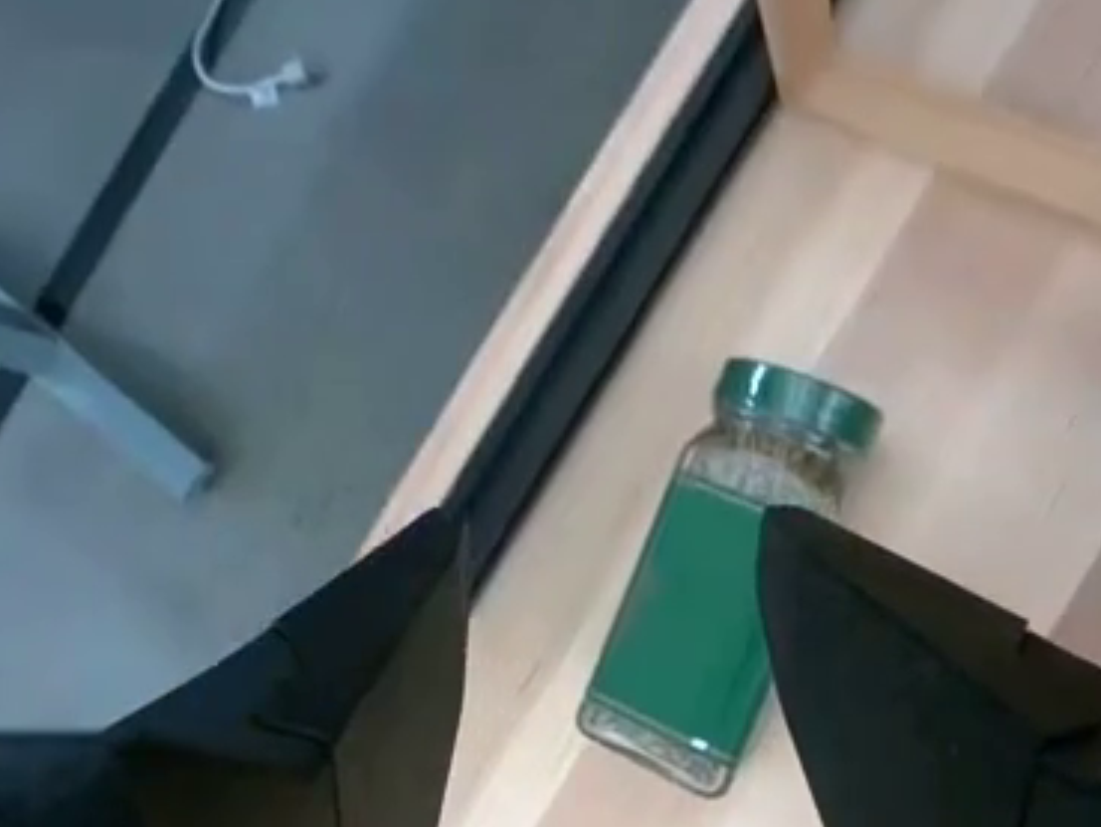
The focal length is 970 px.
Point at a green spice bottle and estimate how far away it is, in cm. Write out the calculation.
Position in the image: (678, 685)
Edge pixels: (647, 762), (808, 373)
Size in pixels = √((808 − 647)² + (762 − 373)²) = 421 px
Actual size ≈ 11.3 cm
Depth = focal length × actual size ÷ size in pixels = 970 × 11.3 ÷ 421 = 26.0 cm
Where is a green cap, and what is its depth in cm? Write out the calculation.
Position in the image: (765, 389)
Edge pixels: (719, 377), (878, 428)
Size in pixels = √((878 − 719)² + (428 − 377)²) = 167 px
Actual size ≈ 4.5 cm
Depth = focal length × actual size ÷ size in pixels = 970 × 4.5 ÷ 167 = 26.1 cm
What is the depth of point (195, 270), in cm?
141.5
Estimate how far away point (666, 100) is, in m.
0.33
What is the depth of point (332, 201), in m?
1.37
